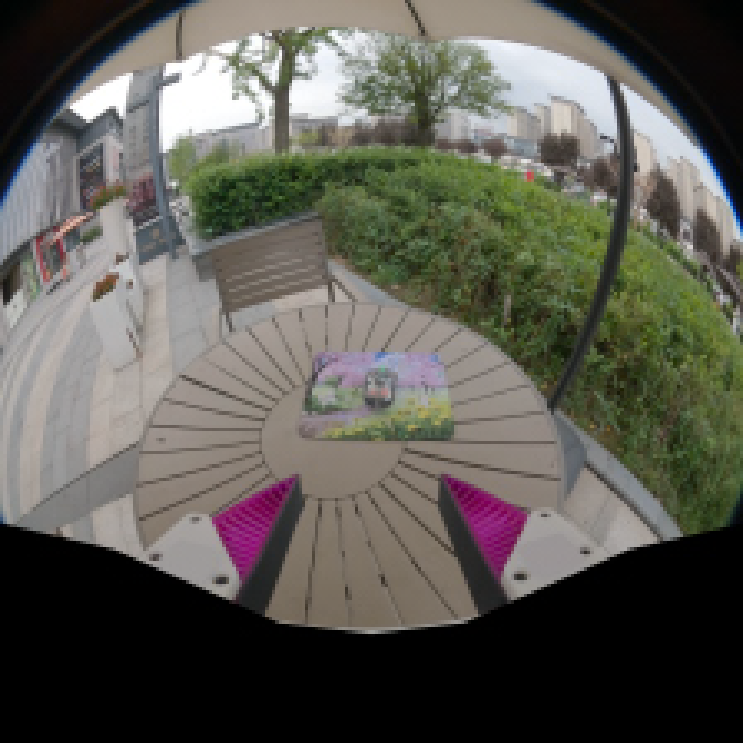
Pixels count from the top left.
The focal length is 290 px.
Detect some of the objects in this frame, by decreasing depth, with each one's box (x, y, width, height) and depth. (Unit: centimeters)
- green tree: [295, 129, 23, 20]; 386.7 cm
- brown slatted chair: [209, 212, 153, 120]; 109.0 cm
- colorful floral placemat: [299, 352, 155, 89]; 54.0 cm

